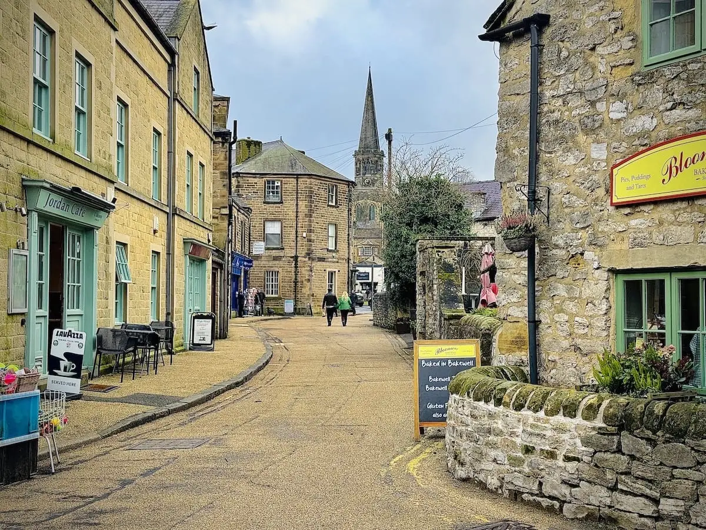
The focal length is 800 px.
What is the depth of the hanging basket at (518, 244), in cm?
911.7
